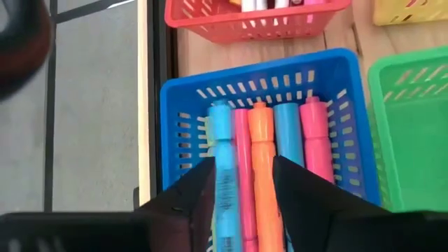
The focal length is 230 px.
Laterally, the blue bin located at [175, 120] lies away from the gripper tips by 4.3 cm left.
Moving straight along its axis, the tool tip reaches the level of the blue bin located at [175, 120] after 4.7 cm.
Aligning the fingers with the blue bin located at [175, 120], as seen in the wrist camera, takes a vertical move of 0.9 cm up.
